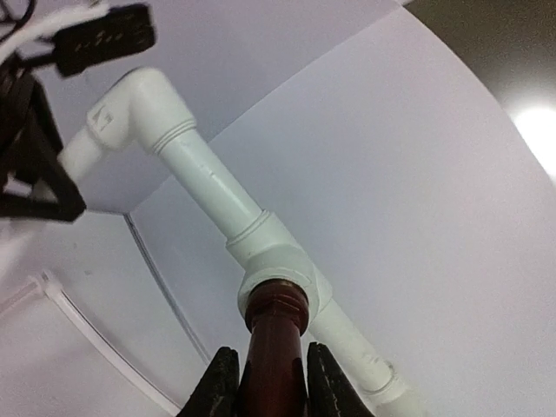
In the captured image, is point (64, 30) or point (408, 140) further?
point (408, 140)

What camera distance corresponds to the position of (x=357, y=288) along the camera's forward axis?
58.6cm

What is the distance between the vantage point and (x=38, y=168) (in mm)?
117

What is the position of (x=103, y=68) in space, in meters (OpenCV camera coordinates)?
(-0.246, -0.207, 0.359)

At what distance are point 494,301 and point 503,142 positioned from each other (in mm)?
354

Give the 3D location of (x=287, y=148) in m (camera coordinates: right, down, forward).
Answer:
(0.036, -0.133, 0.654)

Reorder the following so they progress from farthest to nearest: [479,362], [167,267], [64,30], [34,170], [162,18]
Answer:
[167,267]
[479,362]
[162,18]
[34,170]
[64,30]

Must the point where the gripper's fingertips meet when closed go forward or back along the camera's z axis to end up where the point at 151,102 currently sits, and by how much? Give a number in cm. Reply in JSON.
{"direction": "forward", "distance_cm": 3.4}

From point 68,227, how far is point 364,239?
0.603 metres

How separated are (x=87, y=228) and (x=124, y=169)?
0.497 feet

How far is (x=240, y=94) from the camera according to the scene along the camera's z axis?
60.9cm

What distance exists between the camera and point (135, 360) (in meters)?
0.456

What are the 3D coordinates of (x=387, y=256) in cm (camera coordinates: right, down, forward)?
(23.8, 9.7, 57.7)

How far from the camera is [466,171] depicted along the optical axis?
0.547 meters

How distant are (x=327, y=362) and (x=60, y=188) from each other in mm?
153

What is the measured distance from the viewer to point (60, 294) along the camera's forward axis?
38.6 cm

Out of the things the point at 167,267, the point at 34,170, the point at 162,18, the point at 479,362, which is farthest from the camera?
the point at 167,267

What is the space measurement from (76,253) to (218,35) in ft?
1.547

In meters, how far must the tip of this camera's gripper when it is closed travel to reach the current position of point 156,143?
0.107

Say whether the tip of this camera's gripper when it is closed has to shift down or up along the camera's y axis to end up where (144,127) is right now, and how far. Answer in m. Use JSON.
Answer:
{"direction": "up", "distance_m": 0.090}

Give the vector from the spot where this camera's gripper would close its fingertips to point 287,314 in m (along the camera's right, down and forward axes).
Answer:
(0.004, -0.007, 0.026)

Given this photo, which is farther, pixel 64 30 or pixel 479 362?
pixel 479 362

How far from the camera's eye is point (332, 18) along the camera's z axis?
0.532 metres

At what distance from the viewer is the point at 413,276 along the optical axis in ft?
1.829

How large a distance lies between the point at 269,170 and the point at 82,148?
1.757 ft

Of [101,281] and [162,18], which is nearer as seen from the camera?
[162,18]

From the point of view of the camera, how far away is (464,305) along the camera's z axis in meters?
0.521
